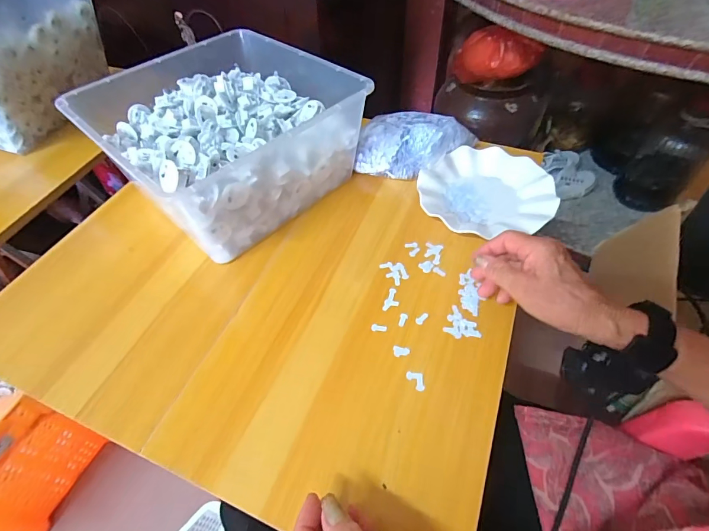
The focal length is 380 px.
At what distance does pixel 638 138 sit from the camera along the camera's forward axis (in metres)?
1.155

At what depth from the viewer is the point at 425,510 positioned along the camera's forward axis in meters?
0.315

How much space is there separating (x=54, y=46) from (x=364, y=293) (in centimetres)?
69.0

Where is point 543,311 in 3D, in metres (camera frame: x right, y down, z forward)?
(0.171, 0.042, 0.345)

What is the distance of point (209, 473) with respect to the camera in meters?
0.327

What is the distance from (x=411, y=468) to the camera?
0.335 metres

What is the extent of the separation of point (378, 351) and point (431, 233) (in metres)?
0.190

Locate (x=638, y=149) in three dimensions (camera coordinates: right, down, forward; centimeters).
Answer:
(87.5, -35.6, 117.0)

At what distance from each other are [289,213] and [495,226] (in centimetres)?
27.7

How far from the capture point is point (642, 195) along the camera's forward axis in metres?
1.079

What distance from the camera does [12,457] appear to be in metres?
0.634

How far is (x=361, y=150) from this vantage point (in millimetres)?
567

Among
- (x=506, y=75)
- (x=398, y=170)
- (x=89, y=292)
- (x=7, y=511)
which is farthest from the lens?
(x=506, y=75)

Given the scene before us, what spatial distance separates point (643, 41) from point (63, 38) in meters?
1.017

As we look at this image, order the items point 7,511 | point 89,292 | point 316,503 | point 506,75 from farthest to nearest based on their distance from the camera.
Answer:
1. point 506,75
2. point 7,511
3. point 89,292
4. point 316,503

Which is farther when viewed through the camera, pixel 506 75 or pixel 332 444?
pixel 506 75

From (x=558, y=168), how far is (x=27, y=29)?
49.57 inches

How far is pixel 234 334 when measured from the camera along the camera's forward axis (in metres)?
0.414

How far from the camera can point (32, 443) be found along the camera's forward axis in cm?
65.9

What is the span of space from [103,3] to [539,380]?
1.352 metres

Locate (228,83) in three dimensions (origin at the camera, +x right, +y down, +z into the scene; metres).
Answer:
(-0.182, -0.262, 0.546)

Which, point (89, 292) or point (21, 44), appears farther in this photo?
point (21, 44)

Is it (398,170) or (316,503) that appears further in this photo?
(398,170)
